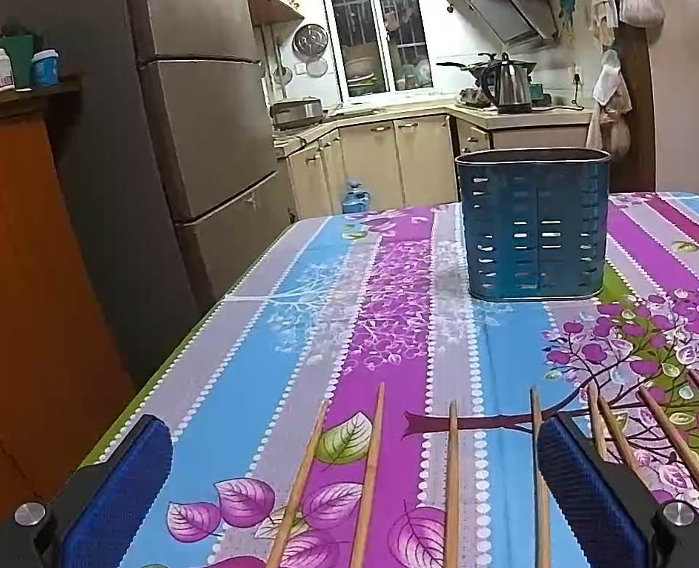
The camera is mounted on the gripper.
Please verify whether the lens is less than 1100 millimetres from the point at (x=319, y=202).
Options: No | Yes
No
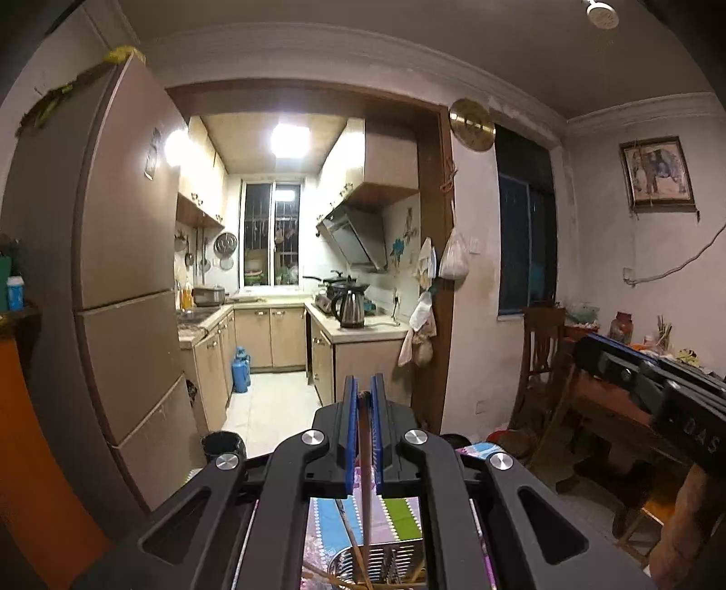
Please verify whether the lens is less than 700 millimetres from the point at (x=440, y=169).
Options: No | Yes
No
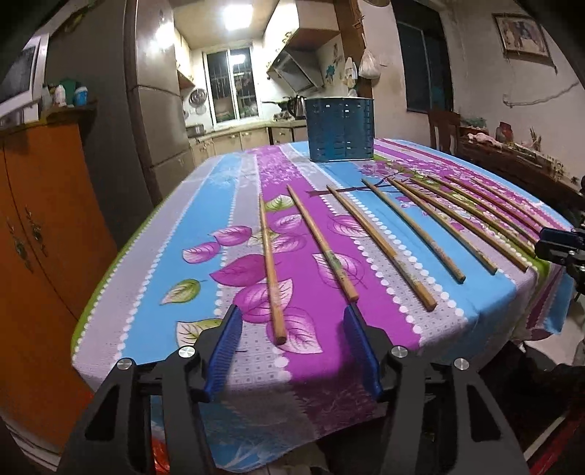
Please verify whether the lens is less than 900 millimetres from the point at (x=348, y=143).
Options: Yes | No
Yes
